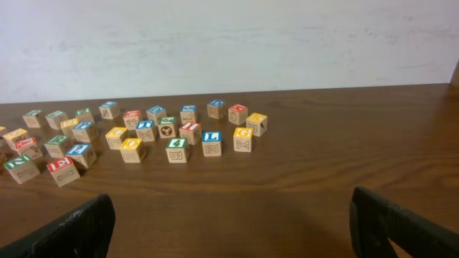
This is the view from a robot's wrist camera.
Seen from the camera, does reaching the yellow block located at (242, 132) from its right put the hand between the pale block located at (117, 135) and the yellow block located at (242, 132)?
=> no
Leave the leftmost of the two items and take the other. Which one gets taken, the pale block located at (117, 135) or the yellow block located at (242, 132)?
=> the yellow block
